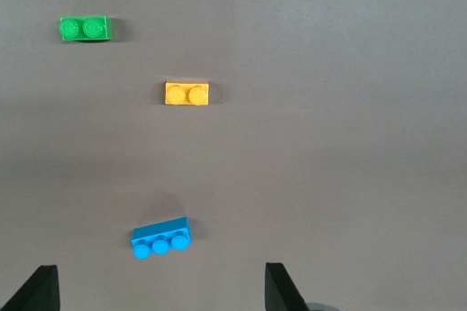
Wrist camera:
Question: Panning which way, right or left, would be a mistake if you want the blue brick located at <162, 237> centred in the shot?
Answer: Right

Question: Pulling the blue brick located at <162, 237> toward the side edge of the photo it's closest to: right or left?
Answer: Left

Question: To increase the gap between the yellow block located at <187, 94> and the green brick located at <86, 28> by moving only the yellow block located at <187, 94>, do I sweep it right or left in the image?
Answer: Right

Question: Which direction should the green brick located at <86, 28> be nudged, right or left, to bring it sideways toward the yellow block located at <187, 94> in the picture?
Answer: Right

